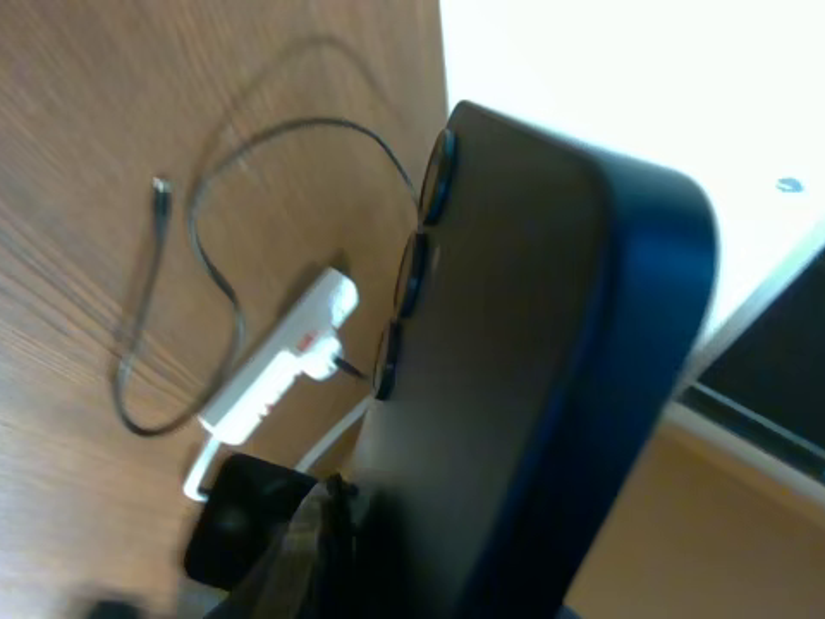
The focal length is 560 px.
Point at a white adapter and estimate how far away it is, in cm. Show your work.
Position in the image: (299, 351)
Edge pixels: (184, 485), (356, 291)
Size in the image = √((356 − 184)² + (485 − 291)²) = 259 px
Actual size ≈ 26.8 cm
Depth = focal length × actual size ÷ size in the image = 560 × 26.8 ÷ 259 = 57.9 cm
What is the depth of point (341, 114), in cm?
47.9
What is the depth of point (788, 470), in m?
0.894
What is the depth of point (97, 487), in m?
0.462
